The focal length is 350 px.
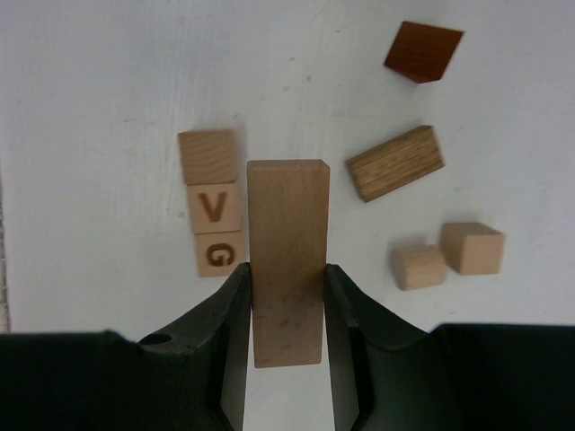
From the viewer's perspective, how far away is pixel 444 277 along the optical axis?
0.243 metres

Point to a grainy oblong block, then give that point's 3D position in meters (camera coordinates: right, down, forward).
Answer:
[395, 162], at (0.066, -0.038, 0.231)

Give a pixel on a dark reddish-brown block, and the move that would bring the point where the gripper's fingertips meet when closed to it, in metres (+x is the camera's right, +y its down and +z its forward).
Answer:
(422, 51), offset (0.080, -0.122, 0.065)

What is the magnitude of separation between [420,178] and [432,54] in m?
0.076

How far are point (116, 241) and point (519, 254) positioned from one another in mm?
300

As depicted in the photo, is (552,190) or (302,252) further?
(552,190)

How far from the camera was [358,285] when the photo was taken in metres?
0.269

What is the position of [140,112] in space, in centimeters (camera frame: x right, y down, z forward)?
(-9.6, -6.8, 21.9)

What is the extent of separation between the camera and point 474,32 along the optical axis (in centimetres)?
22.4

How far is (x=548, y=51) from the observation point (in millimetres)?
231

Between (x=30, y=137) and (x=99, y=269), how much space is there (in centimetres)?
9.4

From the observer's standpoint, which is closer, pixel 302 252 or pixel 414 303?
pixel 302 252

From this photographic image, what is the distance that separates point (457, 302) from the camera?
0.924ft

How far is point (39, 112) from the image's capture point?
0.213 m

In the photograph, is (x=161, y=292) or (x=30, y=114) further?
(x=161, y=292)

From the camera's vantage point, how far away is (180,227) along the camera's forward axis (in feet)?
0.792

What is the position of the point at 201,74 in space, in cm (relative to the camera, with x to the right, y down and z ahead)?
(-5.7, -9.1, 21.7)

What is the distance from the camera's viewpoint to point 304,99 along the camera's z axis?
8.96 inches

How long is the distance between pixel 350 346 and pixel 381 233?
199mm

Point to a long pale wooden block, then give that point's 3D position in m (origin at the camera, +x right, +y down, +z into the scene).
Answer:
(287, 242), at (-0.003, 0.008, 0.135)
